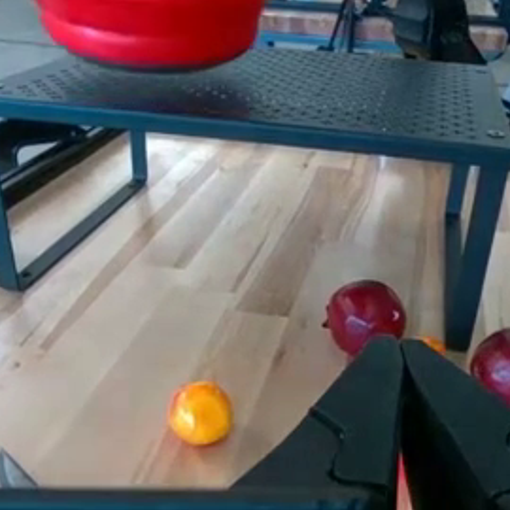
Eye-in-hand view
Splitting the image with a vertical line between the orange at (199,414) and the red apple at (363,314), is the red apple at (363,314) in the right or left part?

Right.

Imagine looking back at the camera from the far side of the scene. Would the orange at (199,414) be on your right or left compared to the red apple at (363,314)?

Right.

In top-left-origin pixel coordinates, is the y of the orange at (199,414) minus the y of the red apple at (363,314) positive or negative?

Positive.

